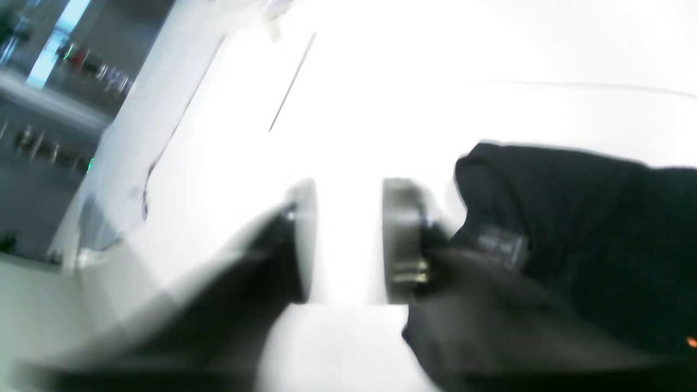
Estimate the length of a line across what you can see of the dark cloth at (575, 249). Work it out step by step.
Physical size ≈ 10.8 cm
Opposite edges: (568, 304), (590, 153)
Size in pixels = √((590 − 568)² + (304 − 153)²) = 153 px
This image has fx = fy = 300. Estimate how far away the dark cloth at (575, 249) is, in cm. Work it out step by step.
Depth = focal length × physical size ÷ size in pixels = 300 × 10.8 ÷ 153 = 21.2 cm
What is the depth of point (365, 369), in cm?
27.0
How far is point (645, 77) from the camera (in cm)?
21.9
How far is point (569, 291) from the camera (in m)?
0.20
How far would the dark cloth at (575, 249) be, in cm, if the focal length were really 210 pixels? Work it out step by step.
Depth = focal length × physical size ÷ size in pixels = 210 × 10.8 ÷ 153 = 14.8 cm
